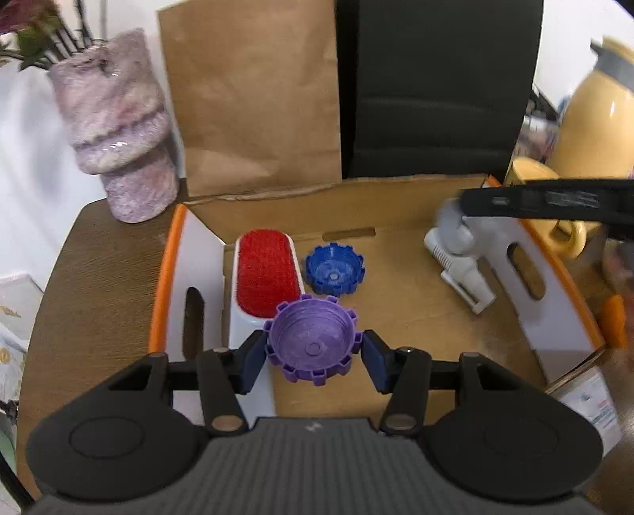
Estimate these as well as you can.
Measured point to point, the black bag at pixel (436, 87) and the open cardboard box at pixel (416, 317) are 25.8 cm apart.
The distance from the brown paper bag at pixel (254, 99) to the blue toothed cap at pixel (335, 269) is 21.7 cm.
Out of the brown paper bag at pixel (254, 99) and the purple toothed cap at pixel (312, 341), the one further from the camera is the brown paper bag.
A string stretched from the red brush at pixel (268, 271) to the purple toothed cap at pixel (312, 341) would measure 9.5 cm.
The width of the purple toothed cap at pixel (312, 341) is 4.5 cm.
